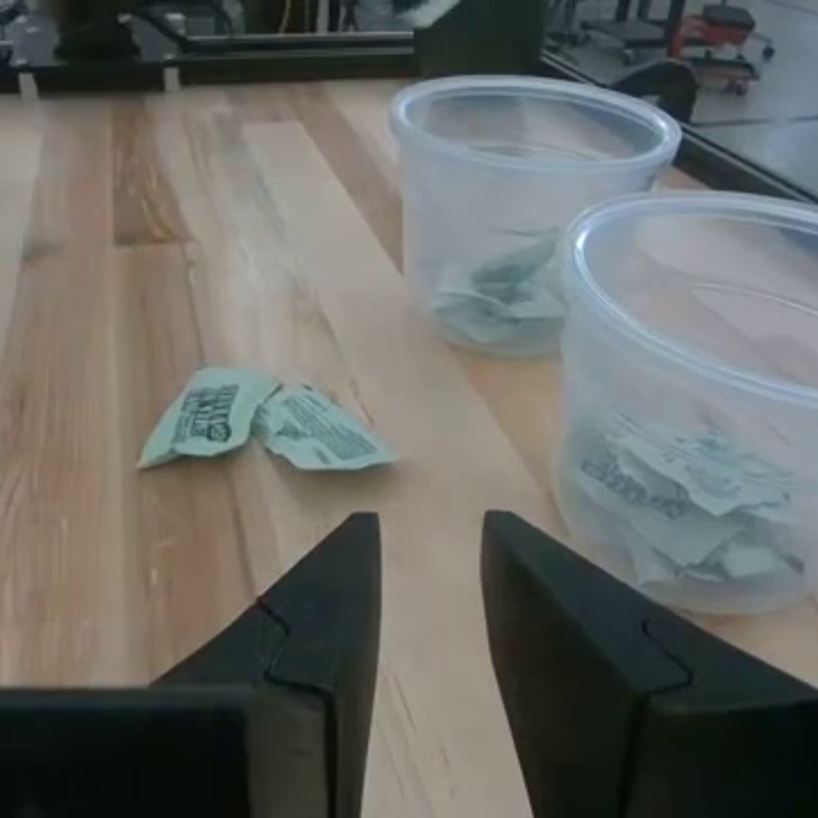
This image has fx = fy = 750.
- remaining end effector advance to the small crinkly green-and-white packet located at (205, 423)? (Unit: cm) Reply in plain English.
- I'd say 14.7 centimetres.
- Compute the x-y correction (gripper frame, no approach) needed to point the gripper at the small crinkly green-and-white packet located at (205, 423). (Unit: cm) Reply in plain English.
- The gripper should go 6.5 centimetres left and 3.9 centimetres down.
